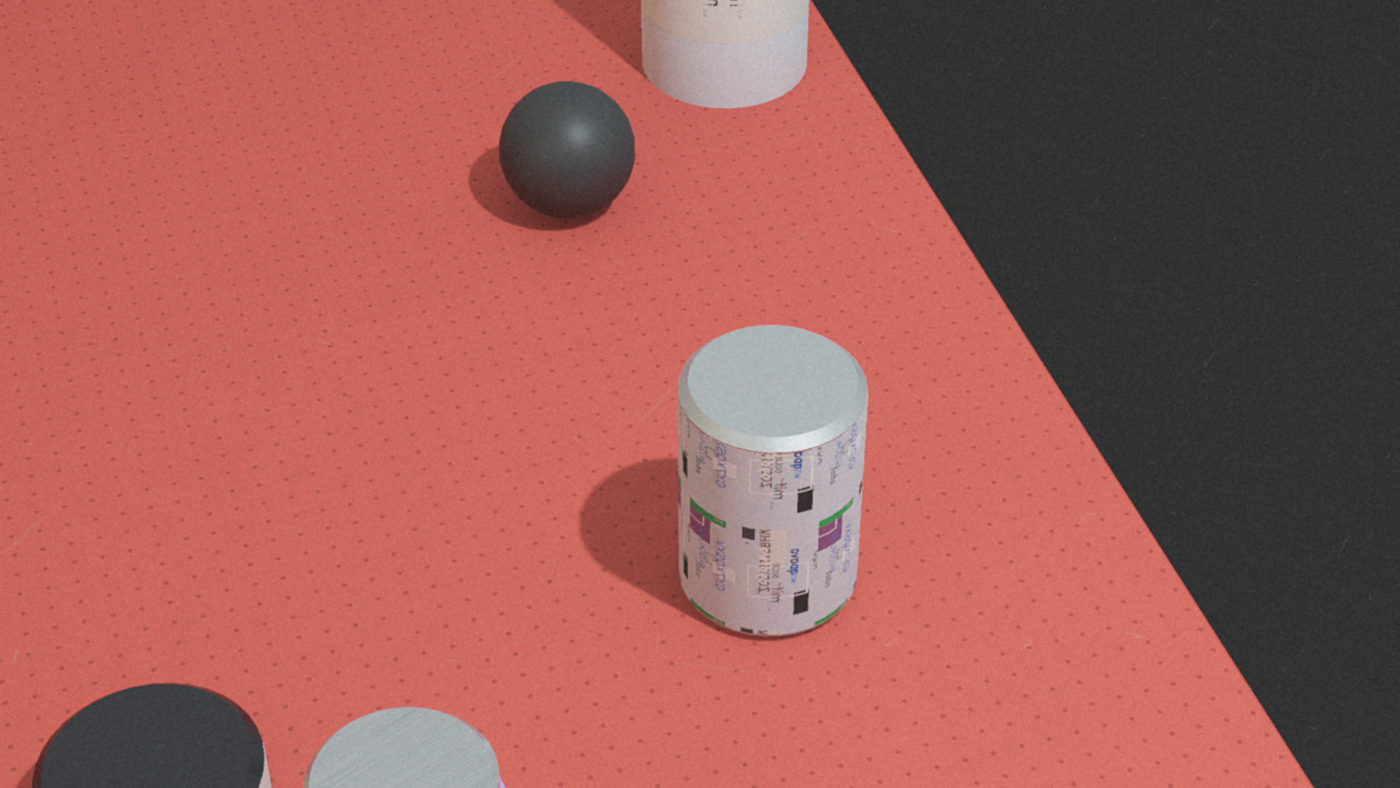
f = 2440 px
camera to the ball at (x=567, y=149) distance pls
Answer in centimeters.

115.5

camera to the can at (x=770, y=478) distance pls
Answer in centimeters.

92.9

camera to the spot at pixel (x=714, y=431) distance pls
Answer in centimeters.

92.7

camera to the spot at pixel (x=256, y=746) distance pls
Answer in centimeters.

90.7

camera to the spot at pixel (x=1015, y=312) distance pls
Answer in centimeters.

262.4

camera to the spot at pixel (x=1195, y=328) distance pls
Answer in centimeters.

260.4

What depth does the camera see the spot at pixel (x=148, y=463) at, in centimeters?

107.0

